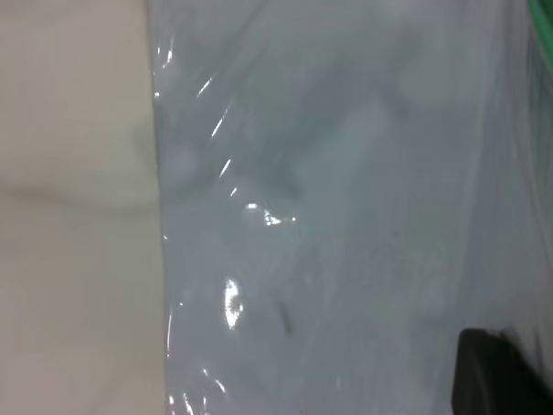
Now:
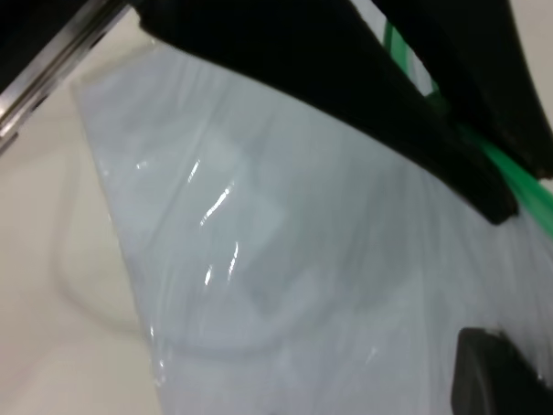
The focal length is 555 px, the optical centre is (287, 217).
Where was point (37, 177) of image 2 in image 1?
out of view
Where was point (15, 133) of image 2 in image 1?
out of view
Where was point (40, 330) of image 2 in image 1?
out of view
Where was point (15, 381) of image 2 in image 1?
out of view
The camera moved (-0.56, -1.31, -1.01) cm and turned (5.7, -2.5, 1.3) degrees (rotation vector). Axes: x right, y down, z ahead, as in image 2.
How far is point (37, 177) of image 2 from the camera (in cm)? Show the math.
Same point in image 1: out of view, so can't triangulate
Depth ≈ 33.2 cm
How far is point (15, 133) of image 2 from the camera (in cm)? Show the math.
Same point in image 1: out of view, so can't triangulate
Depth ≈ 34.7 cm
